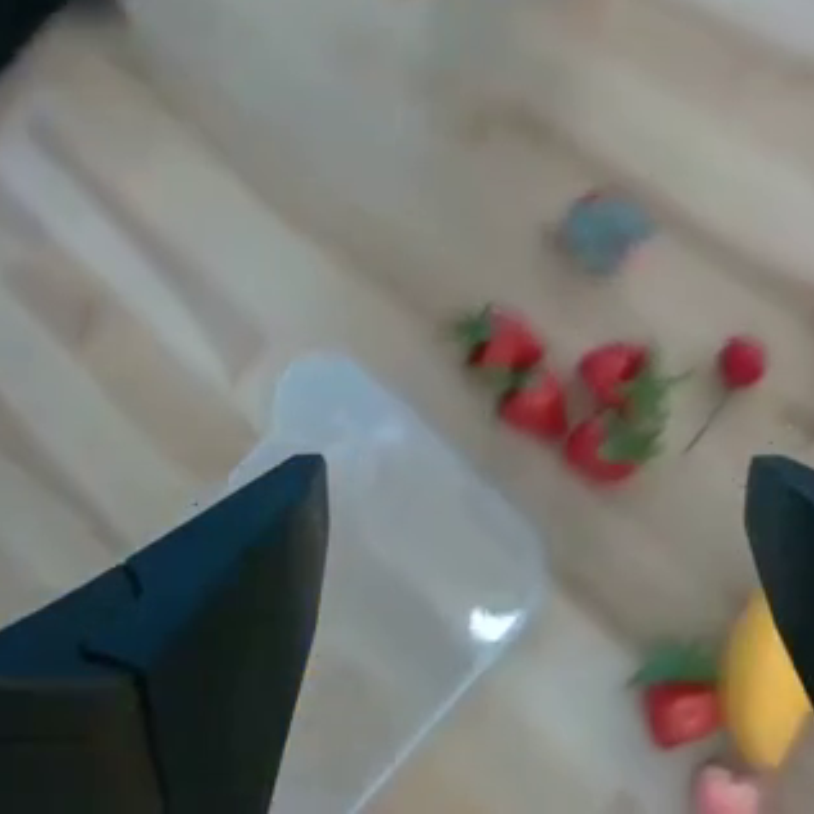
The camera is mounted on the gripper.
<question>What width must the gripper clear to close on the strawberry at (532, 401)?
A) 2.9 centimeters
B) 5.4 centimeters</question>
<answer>A)</answer>
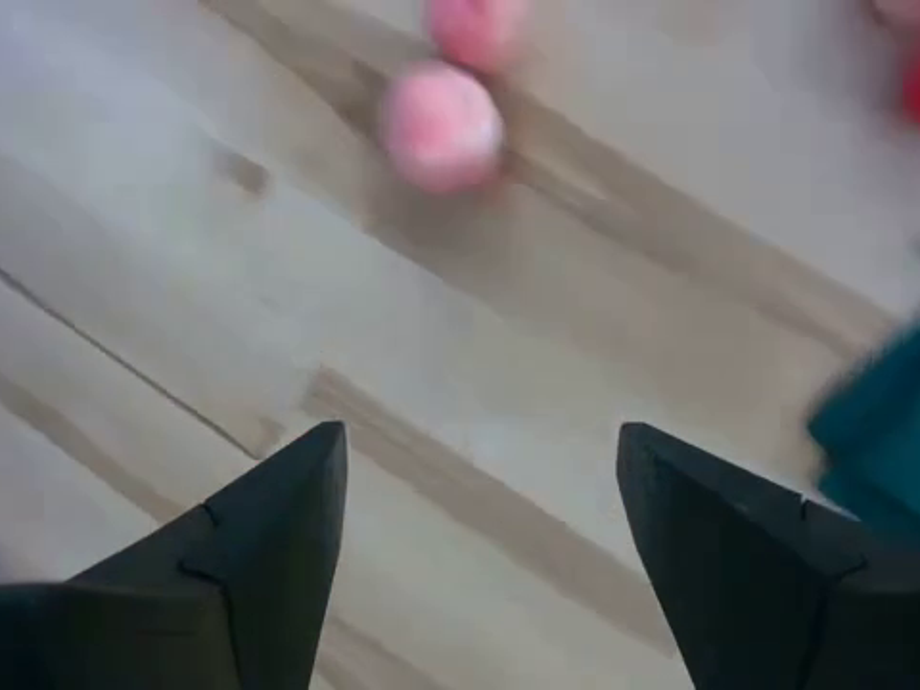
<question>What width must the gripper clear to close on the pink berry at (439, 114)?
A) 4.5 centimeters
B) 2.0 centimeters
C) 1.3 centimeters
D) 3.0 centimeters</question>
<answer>D)</answer>
